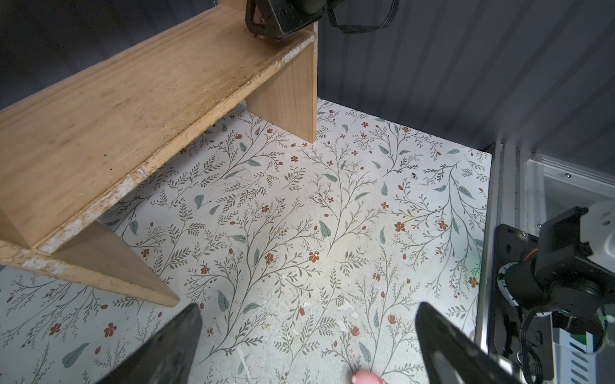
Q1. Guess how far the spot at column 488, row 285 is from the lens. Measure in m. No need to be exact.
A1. around 0.33 meters

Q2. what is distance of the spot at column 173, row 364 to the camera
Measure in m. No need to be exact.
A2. around 0.08 meters

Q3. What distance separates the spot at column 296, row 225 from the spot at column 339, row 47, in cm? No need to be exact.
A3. around 41 centimeters

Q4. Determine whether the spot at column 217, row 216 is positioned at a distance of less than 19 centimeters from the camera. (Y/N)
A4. N

